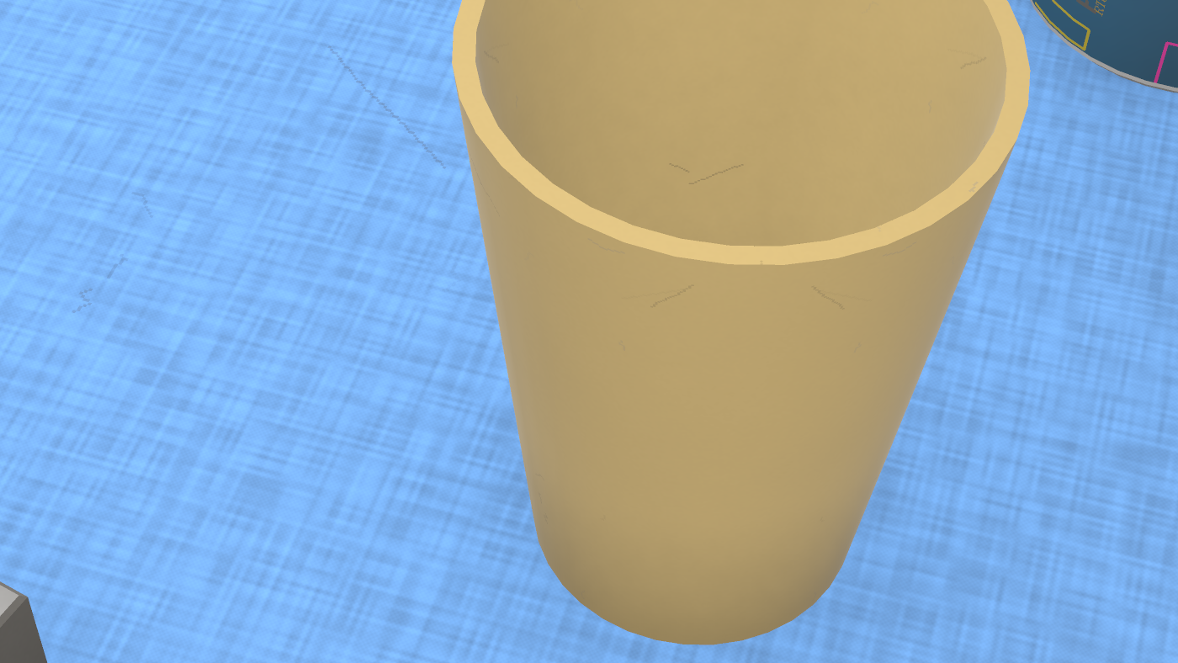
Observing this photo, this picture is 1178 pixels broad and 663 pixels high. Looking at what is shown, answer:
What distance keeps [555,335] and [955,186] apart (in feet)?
0.184

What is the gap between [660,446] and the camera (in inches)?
12.05

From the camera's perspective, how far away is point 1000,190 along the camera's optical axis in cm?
41.9

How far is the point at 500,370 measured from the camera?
388mm

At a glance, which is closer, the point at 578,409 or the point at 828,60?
the point at 578,409

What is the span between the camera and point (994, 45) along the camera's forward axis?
0.298 m

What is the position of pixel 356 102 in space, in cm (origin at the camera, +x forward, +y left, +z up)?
(42.9, 4.4, 4.3)

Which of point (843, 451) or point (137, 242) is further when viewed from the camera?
point (137, 242)

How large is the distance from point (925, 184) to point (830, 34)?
0.026m

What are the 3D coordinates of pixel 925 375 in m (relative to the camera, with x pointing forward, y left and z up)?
(0.390, -0.058, -0.008)

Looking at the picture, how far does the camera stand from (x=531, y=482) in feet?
1.142

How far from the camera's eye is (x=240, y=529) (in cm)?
36.6

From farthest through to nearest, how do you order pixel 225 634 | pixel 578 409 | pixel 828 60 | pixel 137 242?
pixel 137 242 > pixel 225 634 > pixel 828 60 > pixel 578 409

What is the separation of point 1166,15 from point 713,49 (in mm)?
123

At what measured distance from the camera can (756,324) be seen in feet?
0.916

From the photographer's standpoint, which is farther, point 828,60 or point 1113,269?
point 1113,269

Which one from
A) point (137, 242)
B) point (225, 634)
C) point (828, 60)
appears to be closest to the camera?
point (828, 60)

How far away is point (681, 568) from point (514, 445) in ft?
0.177

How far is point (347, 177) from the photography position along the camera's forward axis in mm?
417

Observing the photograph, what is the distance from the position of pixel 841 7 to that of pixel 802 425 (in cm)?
6.3

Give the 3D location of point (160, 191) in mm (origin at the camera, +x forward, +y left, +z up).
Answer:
(413, 78, 26)

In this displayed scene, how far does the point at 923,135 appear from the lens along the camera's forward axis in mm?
322

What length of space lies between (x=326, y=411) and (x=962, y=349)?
4.34 inches
